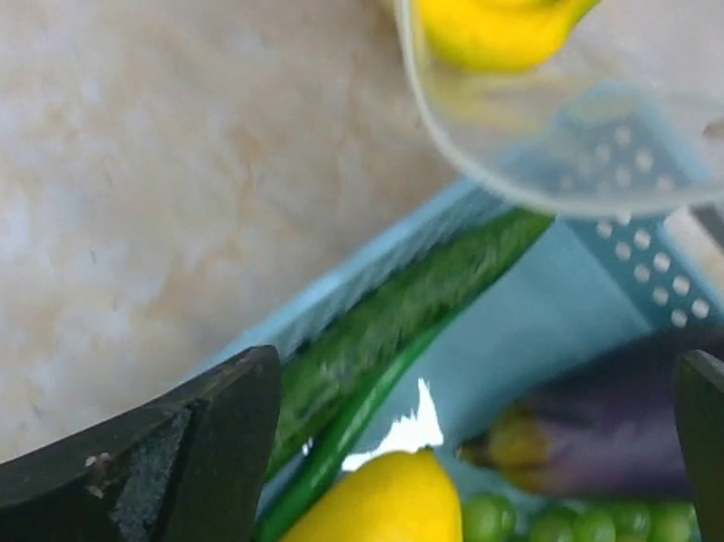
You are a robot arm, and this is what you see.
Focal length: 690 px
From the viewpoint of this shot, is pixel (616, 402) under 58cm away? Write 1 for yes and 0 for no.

1

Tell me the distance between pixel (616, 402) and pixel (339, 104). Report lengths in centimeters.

about 19.4cm

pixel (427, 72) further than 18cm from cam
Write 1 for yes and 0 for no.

1

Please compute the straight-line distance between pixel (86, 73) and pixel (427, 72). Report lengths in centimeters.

about 15.2cm

